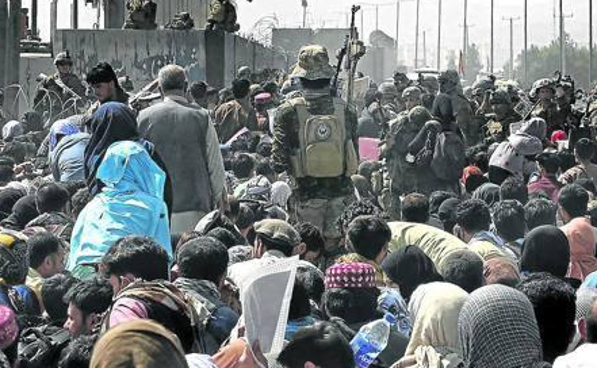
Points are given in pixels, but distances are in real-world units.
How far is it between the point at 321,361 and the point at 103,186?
11.6 feet

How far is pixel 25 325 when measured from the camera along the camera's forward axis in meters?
7.00

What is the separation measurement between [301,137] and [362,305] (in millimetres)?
4046

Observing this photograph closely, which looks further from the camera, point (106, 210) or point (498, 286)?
point (106, 210)

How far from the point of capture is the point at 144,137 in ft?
33.6

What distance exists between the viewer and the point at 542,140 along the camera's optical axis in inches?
584

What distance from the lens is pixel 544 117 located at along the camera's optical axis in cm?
1672

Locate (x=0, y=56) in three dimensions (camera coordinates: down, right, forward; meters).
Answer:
(-1.77, -4.12, 23.68)

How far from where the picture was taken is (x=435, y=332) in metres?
6.60

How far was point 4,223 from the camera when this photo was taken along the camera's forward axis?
985cm

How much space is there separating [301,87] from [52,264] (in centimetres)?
316

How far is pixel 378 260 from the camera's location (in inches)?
341

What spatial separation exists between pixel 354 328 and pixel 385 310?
27 centimetres

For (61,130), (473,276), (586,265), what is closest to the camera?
(473,276)

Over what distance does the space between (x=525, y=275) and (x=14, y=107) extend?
16.0m

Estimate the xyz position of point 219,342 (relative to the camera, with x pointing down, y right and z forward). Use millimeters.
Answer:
(642, -317, 6928)

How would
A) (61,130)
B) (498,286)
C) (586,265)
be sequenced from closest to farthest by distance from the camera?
(498,286) → (586,265) → (61,130)

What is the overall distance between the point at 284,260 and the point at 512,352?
1206 millimetres

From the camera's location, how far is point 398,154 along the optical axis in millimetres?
14695

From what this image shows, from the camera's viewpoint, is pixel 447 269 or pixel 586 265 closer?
pixel 447 269

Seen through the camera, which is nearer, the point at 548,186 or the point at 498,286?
the point at 498,286

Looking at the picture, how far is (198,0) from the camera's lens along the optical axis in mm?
45792

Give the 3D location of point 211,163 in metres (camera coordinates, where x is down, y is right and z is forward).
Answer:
(-0.13, -0.52, 10.33)
